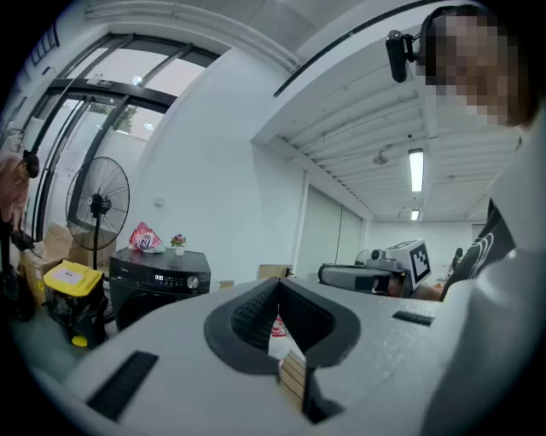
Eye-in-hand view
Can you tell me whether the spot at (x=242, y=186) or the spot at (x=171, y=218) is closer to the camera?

The spot at (x=171, y=218).

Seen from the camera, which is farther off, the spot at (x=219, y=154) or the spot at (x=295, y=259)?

The spot at (x=295, y=259).

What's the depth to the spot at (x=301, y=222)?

Around 2.23 m.

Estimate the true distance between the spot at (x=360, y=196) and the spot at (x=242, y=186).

Around 3.58 m.

